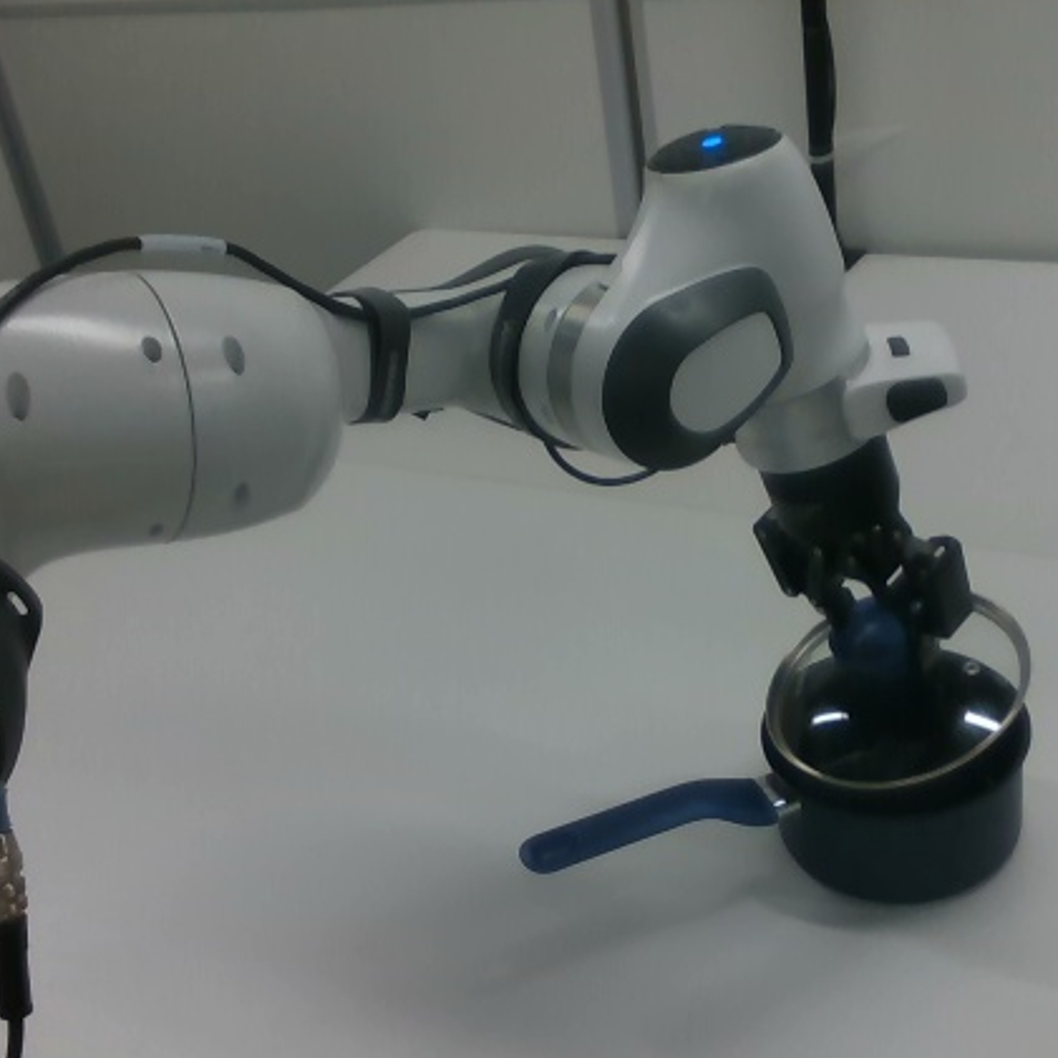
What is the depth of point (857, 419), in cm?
81.3
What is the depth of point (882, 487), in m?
0.855
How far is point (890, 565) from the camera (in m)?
0.881
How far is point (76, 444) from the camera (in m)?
0.558
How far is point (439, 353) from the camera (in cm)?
78.4
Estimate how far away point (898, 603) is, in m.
0.894
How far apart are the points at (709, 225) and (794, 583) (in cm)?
29.0
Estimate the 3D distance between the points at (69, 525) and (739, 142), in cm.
37.2
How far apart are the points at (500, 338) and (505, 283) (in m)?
0.032
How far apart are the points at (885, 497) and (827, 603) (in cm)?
11.1
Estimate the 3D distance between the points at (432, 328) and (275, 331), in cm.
18.2
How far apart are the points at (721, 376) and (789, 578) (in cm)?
25.0
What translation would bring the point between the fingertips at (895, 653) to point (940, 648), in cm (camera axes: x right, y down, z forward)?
1.9, -0.5, -4.1
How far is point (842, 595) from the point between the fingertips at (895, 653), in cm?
4.9
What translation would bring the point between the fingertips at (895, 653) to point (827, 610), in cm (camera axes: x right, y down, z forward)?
-4.3, -2.7, 0.0
